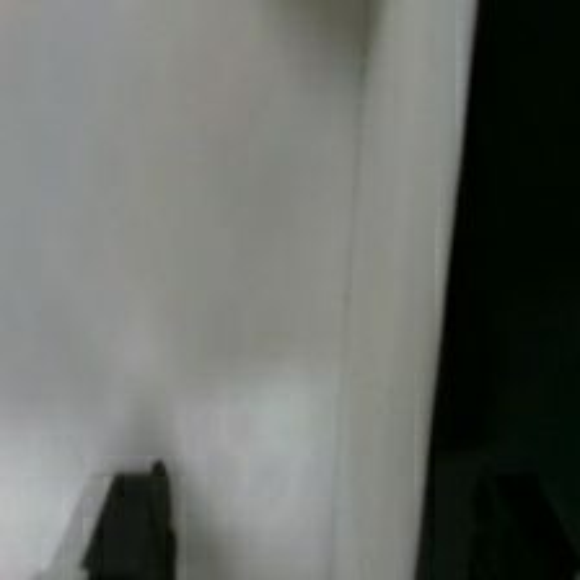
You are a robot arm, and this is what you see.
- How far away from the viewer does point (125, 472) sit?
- 8.4 cm
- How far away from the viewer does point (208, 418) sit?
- 8.5 cm
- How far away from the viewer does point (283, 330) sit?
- 8.3 cm
